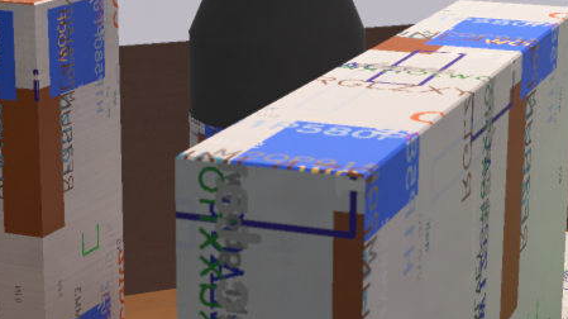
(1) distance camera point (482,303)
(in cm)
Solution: From where the picture was taken, point (482,303) is about 51.7 centimeters away.
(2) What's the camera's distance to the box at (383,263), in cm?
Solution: Along the camera's viewing axis, the box at (383,263) is 40.1 centimeters out.
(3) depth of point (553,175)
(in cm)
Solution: Point (553,175) appears at a camera distance of 61.8 centimeters.
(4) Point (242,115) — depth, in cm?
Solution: In camera coordinates, point (242,115) has a depth of 63.9 centimeters.
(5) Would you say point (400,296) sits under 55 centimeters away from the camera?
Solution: yes
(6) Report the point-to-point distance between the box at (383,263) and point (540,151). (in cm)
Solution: As the crow flies, the box at (383,263) to point (540,151) is 20.3 centimeters.
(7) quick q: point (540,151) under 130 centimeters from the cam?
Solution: yes
